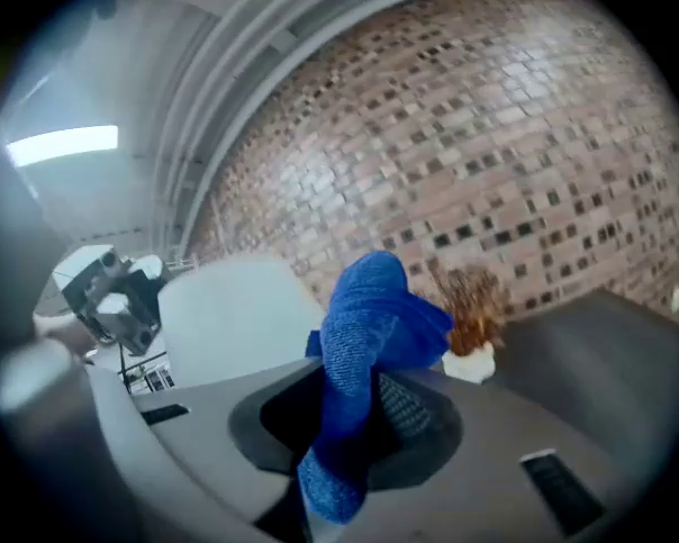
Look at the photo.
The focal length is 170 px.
the spot at pixel (401, 349) camera distance:
100 millimeters
measured depth of the spot at pixel (436, 160):
447 millimeters
the spot at pixel (219, 169) depth value:
1207 millimeters
camera range to the spot at pixel (379, 215):
592 millimeters
further back: the spot at pixel (261, 197) or the spot at pixel (331, 260):
the spot at pixel (261, 197)
the spot at pixel (298, 224) observed depth:
805 millimeters
straight-line distance the spot at pixel (298, 224) to the spot at pixel (261, 197):
371 millimeters
